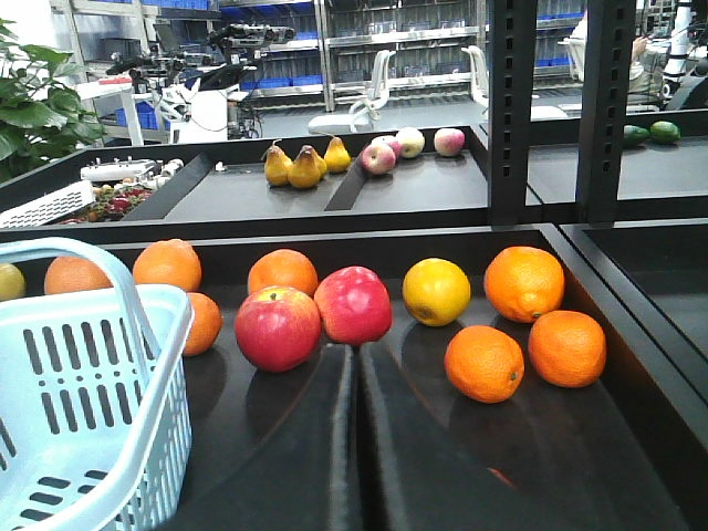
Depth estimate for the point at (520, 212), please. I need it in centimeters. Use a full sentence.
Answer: The point at (520, 212) lies at roughly 82.5cm from the camera.
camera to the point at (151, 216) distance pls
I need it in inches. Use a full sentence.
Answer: The depth of the point at (151, 216) is 46.2in.
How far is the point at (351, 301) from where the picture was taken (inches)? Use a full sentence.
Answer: Along the camera's viewing axis, the point at (351, 301) is 24.2in out.
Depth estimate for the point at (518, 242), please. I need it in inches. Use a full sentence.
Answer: The camera is separated from the point at (518, 242) by 31.3in.
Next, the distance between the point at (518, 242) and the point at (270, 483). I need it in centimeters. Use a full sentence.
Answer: The 3D distance between the point at (518, 242) and the point at (270, 483) comes to 76.8cm.
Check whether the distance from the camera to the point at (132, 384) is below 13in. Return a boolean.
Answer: False
